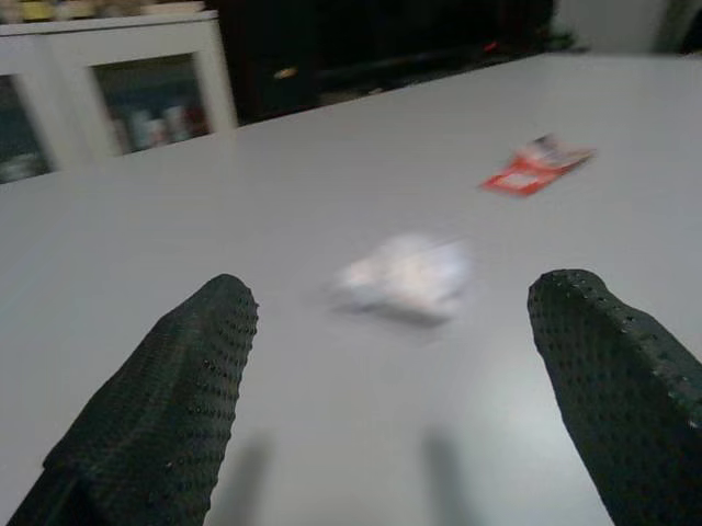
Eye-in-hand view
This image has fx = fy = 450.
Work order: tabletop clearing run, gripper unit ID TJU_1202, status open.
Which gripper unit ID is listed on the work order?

The gripper unit ID listed is TJU_1202.

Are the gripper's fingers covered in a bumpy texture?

Yes, both fingers have a surface dotted with small bumps.

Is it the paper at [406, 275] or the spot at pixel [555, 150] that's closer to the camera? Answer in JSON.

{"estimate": "paper at [406, 275]"}

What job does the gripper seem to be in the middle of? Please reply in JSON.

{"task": "apparently reaching to pick up a crumpled white item from a table"}

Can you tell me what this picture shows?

Two dark, textured gripper fingers hover over a pale tabletop with a blurry crumpled white item and a red and white packet or wrapper on it, and cabinets in the background.

